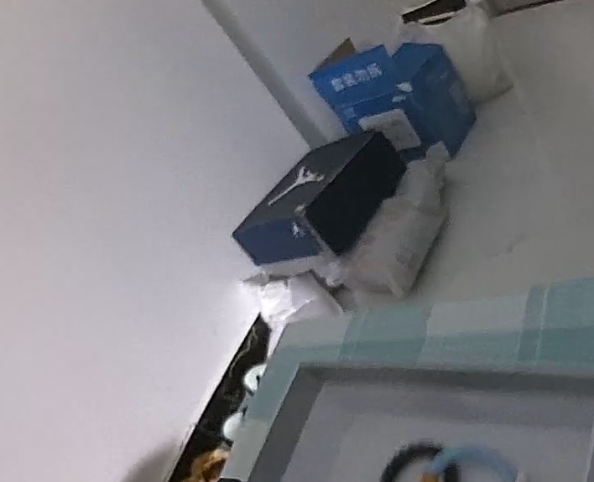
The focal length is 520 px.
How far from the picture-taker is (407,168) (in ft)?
3.985

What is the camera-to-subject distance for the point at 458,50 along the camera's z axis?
140.2 centimetres

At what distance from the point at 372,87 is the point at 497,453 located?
3.987ft

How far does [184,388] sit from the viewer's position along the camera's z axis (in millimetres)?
1081

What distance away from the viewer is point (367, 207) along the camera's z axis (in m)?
1.115

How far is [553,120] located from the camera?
1236mm

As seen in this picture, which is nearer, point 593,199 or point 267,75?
point 593,199

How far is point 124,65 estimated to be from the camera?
1.071 metres

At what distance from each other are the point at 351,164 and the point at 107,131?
0.534 metres

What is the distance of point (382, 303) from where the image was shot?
1.076 meters

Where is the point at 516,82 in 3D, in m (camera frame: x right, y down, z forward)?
(0.671, -0.542, 1.523)

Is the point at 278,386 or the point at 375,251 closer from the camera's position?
the point at 278,386

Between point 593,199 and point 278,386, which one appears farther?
point 593,199

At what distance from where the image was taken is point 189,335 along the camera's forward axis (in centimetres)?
111.0

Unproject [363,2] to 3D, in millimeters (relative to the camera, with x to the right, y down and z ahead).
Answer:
(179, -835, 1656)

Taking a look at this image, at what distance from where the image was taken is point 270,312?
3.799 ft

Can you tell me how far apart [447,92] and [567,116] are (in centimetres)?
33.6

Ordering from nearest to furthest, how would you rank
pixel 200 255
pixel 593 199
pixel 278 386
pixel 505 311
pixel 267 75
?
pixel 505 311 < pixel 278 386 < pixel 593 199 < pixel 200 255 < pixel 267 75

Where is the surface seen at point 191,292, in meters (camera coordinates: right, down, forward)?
(-0.235, 0.105, 1.130)

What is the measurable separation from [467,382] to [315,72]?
4.212 ft

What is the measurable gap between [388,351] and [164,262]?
2.706 ft

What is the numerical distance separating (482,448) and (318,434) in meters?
0.106

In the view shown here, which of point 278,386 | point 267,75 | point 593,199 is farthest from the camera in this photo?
point 267,75
